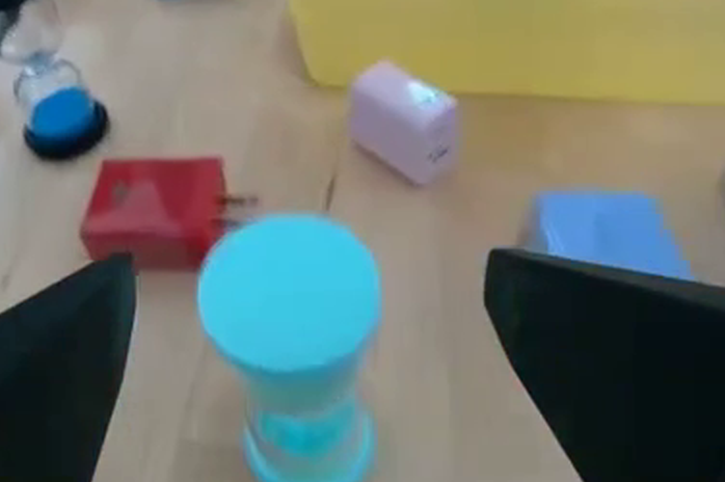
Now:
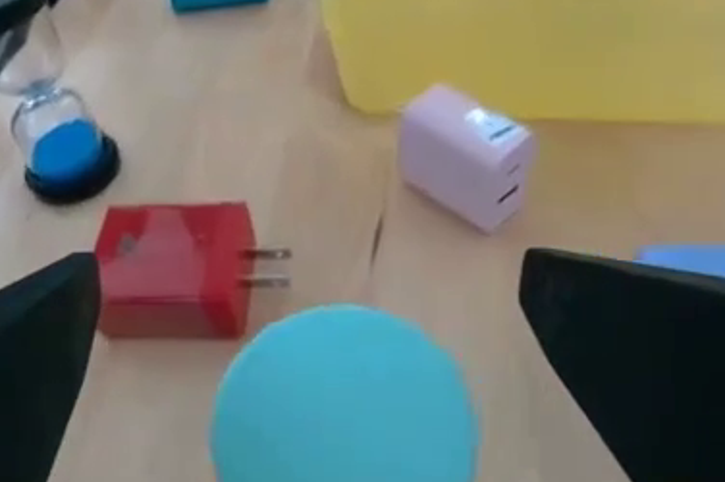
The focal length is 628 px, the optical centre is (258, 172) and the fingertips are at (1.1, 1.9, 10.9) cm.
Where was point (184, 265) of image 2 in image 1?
[168, 209]
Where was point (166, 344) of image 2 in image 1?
[153, 275]
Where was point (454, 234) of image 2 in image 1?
[394, 186]
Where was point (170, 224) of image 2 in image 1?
[156, 176]
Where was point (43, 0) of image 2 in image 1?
out of view
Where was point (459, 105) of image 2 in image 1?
[400, 79]
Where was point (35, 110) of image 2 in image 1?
[37, 78]
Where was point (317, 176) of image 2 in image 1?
[281, 137]
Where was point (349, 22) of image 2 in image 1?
[313, 6]
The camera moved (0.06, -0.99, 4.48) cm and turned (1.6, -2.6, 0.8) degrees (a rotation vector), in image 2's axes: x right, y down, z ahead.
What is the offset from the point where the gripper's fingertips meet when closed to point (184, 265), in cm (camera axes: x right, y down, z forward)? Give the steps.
In image 1: (168, 209)
Lens distortion: small
With the camera's turn undone = (168, 209) rotated by (-1.6, 2.6, -0.8) degrees = (197, 227)
Disparity in y = 227 − 265 = -38 px
Pixels from centre = 227 − 172 = 55 px
Depth = (focal length × move down − pixels from centre × move ahead) ÷ disparity = (628 × (-0.99) − 55 × 4.48) ÷ (-38) = (-621.72 − 246.4) ÷ (-38) = -868.12 ÷ (-38) = 22.8 cm
Right of the camera = (x − centre x) × depth ÷ focal length = (184 − 258) × 22.8 ÷ 628 = -2.7 cm
Down from the camera = (y − centre y) × depth ÷ focal length = (265 − 172) × 22.8 ÷ 628 = 3.4 cm
From the fingertips = (right, down, depth) − fingertips = (-2.7, 3.4, 22.8) − (1.1, 1.9, 10.9) = (-3.8, 1.5, 11.9) cm
If I closed now, would that point be between the fingertips? no
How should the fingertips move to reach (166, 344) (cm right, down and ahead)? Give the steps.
In image 1: (153, 275)
Lens distortion: small
With the camera's turn undone = (153, 275) rotated by (-1.6, 2.6, -0.8) degrees = (183, 294)
Disparity in y = 294 − 344 = -50 px
Pixels from centre = 294 − 172 = 122 px
Depth = (focal length × move down − pixels from centre × move ahead) ÷ disparity = (628 × (-0.99) − 122 × 4.48) ÷ (-50) = (-621.72 − 546.56) ÷ (-50) = -1168.28 ÷ (-50) = 23.4 cm
Right of the camera = (x − centre x) × depth ÷ focal length = (166 − 258) × 23.4 ÷ 628 = -3.4 cm
Down from the camera = (y − centre y) × depth ÷ focal length = (344 − 172) × 23.4 ÷ 628 = 6.4 cm
From the fingertips = (right, down, depth) − fingertips = (-3.4, 6.4, 23.4) − (1.1, 1.9, 10.9) = (-4.5, 4.5, 12.5) cm
If I closed now, would that point be between the fingertips? no
